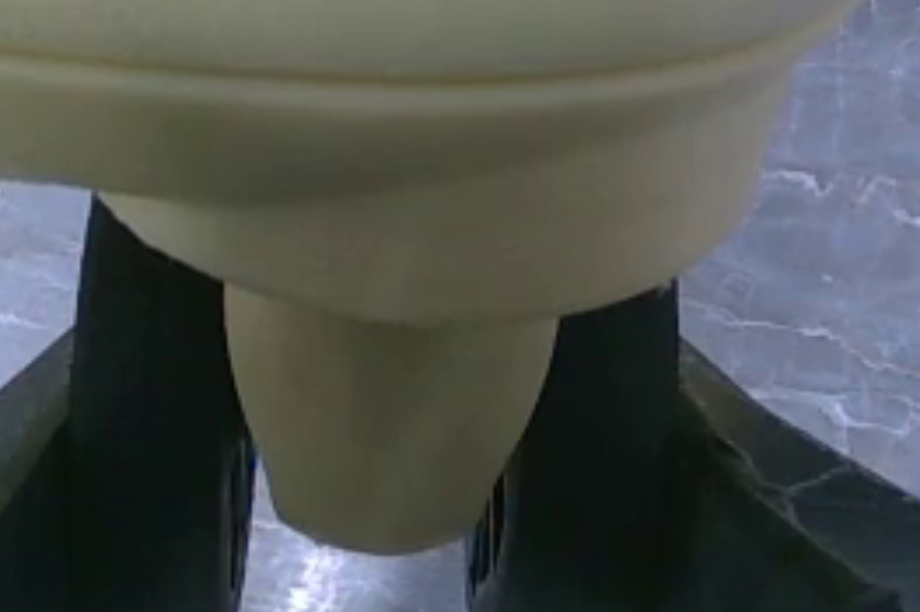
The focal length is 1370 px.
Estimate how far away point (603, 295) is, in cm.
9.0
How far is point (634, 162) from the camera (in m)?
0.08
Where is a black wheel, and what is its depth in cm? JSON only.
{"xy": [155, 449], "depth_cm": 11.0}
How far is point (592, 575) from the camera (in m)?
0.12
